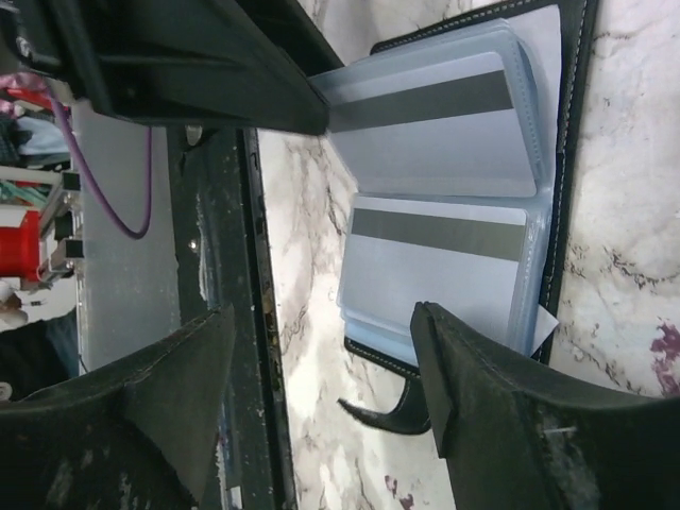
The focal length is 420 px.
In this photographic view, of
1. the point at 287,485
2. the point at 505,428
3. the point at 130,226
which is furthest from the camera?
the point at 130,226

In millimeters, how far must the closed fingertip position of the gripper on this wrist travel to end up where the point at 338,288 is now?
85

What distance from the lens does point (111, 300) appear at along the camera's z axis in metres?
0.568

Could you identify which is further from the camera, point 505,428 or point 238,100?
point 238,100

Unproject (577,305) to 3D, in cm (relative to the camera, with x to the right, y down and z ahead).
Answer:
(8.1, 1.6, 14.4)

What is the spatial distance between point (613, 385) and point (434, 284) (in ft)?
0.232

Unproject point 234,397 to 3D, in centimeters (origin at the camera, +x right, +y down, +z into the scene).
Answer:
(-8.5, 10.9, 32.3)

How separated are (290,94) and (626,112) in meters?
0.112

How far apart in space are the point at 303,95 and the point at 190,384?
0.337ft

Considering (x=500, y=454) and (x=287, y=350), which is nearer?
(x=500, y=454)

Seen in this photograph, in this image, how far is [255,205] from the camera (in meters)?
0.308

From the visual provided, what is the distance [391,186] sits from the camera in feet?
0.622

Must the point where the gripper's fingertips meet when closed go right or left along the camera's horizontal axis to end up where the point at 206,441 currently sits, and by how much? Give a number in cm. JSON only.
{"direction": "left", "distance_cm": 3.1}

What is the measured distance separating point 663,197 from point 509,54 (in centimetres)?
6.4

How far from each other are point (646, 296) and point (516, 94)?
7.5 cm

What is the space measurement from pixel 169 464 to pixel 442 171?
13.2 centimetres

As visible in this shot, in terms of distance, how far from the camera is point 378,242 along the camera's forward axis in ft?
0.635

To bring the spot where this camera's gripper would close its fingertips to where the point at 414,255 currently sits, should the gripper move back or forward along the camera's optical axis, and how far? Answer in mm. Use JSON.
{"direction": "forward", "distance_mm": 30}

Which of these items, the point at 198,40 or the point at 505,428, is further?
the point at 198,40

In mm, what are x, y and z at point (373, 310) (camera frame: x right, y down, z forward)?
(14, 25, 198)

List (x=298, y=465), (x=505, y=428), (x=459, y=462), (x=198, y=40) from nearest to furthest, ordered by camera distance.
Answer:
(x=505, y=428) < (x=459, y=462) < (x=198, y=40) < (x=298, y=465)

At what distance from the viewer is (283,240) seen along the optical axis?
273 mm

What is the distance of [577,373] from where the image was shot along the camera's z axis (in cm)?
14.4

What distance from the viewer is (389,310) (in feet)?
0.628

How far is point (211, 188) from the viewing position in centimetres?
34.9

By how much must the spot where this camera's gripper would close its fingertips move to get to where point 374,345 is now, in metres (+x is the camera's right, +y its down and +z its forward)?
(0.021, 0.023, 0.052)

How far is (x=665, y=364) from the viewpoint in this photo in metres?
0.126
